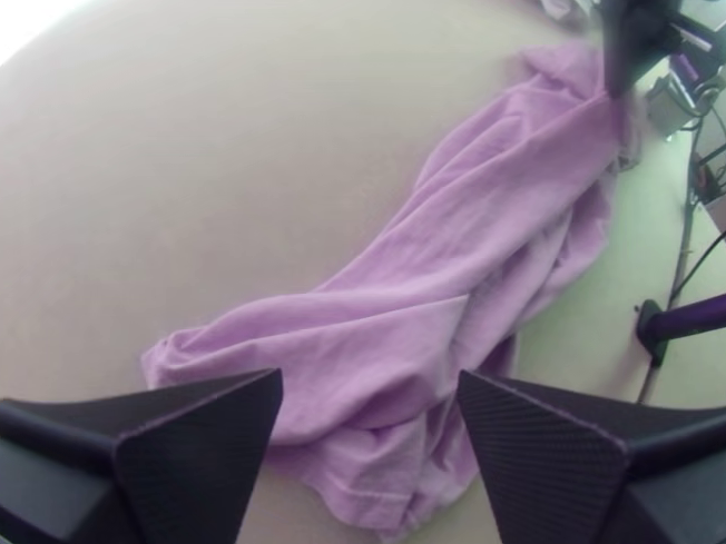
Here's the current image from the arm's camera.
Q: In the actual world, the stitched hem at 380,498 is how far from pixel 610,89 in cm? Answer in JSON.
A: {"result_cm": 35.4}
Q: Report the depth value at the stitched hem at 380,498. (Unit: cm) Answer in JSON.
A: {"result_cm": 19.4}
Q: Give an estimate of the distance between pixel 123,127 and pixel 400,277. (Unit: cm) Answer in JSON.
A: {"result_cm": 24.8}
